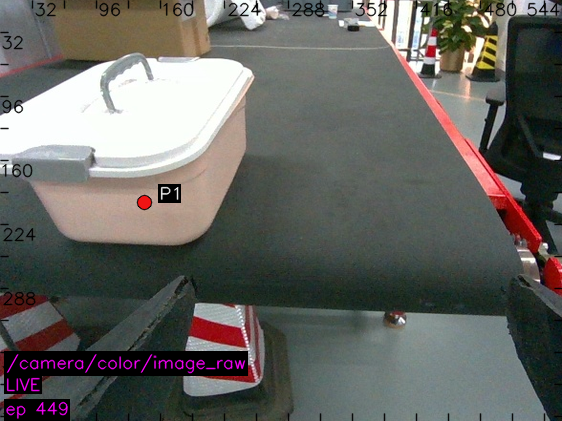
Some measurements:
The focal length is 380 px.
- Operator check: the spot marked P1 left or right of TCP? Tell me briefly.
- Going by the photo, left.
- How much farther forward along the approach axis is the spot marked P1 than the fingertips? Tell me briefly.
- Around 0.279 m forward.
